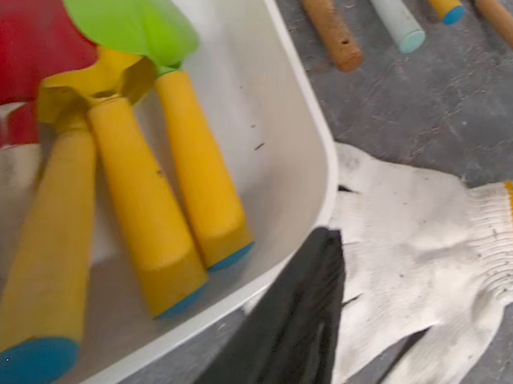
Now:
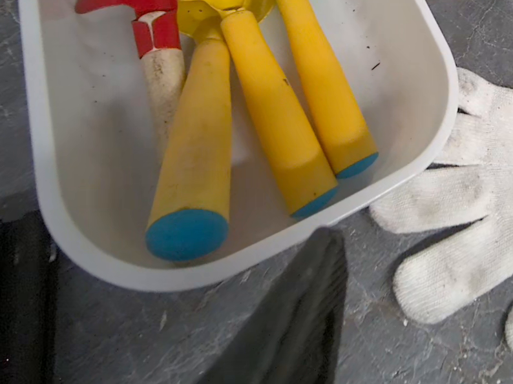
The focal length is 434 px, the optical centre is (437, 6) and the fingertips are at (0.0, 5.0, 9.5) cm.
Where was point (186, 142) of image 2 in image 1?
[37, 258]
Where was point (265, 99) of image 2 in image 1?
[134, 195]
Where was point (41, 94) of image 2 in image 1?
out of view
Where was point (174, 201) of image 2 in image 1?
[18, 332]
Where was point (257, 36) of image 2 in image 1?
[130, 125]
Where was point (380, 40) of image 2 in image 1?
[265, 120]
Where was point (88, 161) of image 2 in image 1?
out of view
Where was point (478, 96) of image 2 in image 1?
[361, 173]
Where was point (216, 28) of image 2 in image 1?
[82, 115]
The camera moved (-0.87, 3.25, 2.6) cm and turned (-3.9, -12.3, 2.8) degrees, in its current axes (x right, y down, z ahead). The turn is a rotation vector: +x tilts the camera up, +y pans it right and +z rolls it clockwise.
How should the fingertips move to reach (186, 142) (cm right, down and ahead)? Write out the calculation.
In image 1: (37, 258)
Lens distortion: small, but non-square pixels can throw off triangulation
Estimated depth ~ 17.1 cm
Right of the camera ~ -9.9 cm
Down from the camera ~ 5.0 cm
From the fingertips = (right, down, depth) - fingertips = (-9.9, 5.0, 17.1) - (0.0, 5.0, 9.5) = (-9.9, 0.0, 7.6) cm
Would the fingertips close on that exact spot? no
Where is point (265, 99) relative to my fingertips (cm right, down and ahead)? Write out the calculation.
In image 1: (134, 195)
Lens distortion: small, but non-square pixels can throw off triangulation
Estimated depth ~ 21.3 cm
Right of the camera ~ -8.4 cm
Down from the camera ~ 4.3 cm
From the fingertips = (right, down, depth) - fingertips = (-8.4, 4.3, 21.3) - (0.0, 5.0, 9.5) = (-8.4, -0.7, 11.8) cm
Would the fingertips close on that exact spot? no
